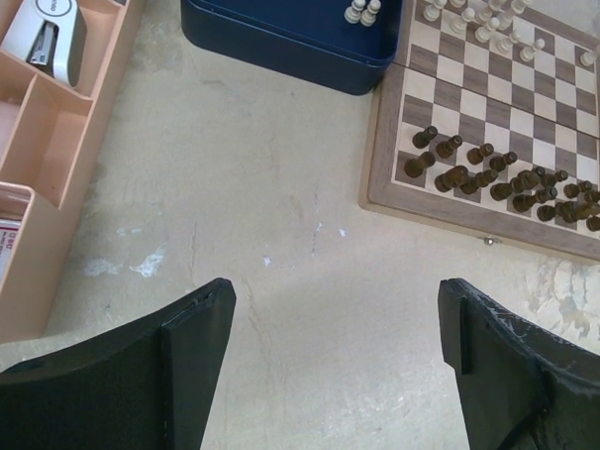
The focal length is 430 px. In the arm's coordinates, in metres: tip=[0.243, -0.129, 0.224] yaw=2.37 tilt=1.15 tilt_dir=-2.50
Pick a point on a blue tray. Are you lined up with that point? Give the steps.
Blue tray: pixel (259, 26)
Spot straight below the gripper: (261, 318)
Error right in the image ≈ -0.026 m
Error up in the image ≈ 0.223 m
Image right, in the arm's axes = (cos(yaw), sin(yaw)) = (cos(2.37), sin(2.37)) = (-0.717, 0.697)
Image up, in the arm's axes = (-sin(yaw), cos(yaw)) = (-0.697, -0.717)
Move = error right · image right + error up · image up = -0.026 · (-0.717, 0.697) + 0.223 · (-0.697, -0.717) = (-0.137, -0.178) m
New position = tip + move = (0.243, -0.129) + (-0.137, -0.178) = (0.106, -0.307) m
Distance to move = √((-0.137)² + (-0.178)²) = 0.225 m
Lined up (within 0.02 m)? 0.225 ≥ 0.02, so no
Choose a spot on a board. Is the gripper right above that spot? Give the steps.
Board: pixel (519, 105)
Spot straight below the gripper: (261, 318)
Error right in the image ≈ 0.253 m
Error up in the image ≈ 0.228 m
Image right, in the arm's axes = (cos(yaw), sin(yaw)) = (cos(2.37), sin(2.37)) = (-0.717, 0.697)
Image up, in the arm's axes = (-sin(yaw), cos(yaw)) = (-0.697, -0.717)
Move = error right · image right + error up · image up = 0.253 · (-0.717, 0.697) + 0.228 · (-0.697, -0.717) = (-0.340, 0.013) m
New position = tip + move = (0.243, -0.129) + (-0.340, 0.013) = (-0.097, -0.116) m
Distance to move = √((-0.340)² + 0.013²) = 0.340 m
Lined up (within 0.02 m)? 0.340 ≥ 0.02, so no
